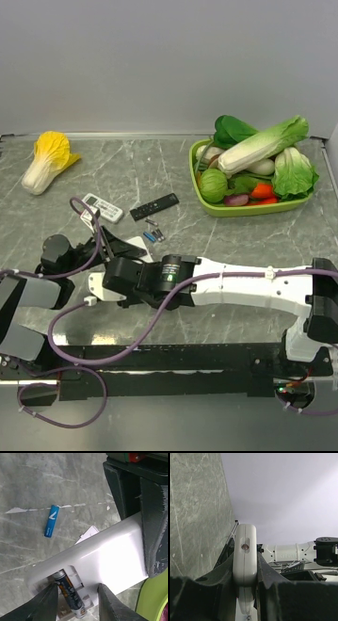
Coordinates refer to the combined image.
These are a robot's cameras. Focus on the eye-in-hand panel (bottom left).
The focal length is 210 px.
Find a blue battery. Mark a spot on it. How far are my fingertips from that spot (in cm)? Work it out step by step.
Where the fingertips would meet: at (76, 588), depth ≈ 14.9 cm
Blue battery: at (50, 521), depth ≈ 27.4 cm
Ahead = object depth - fingertip depth = 27.4 - 14.9 = 12.5 cm
Right of the fingertips ≈ -3.9 cm
Down from the fingertips ≈ -7.2 cm
Straight-line distance = sqrt(ahead^2 + right^2 + down^2) = sqrt(12.5^2 + (-3.9)^2 + (-7.2)^2) = 14.9 cm
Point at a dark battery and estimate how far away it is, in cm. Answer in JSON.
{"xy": [69, 594], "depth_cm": 14.3}
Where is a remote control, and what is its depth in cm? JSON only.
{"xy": [115, 561], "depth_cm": 14.1}
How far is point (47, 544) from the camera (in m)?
0.30
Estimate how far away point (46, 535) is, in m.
0.28
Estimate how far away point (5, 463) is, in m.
0.22
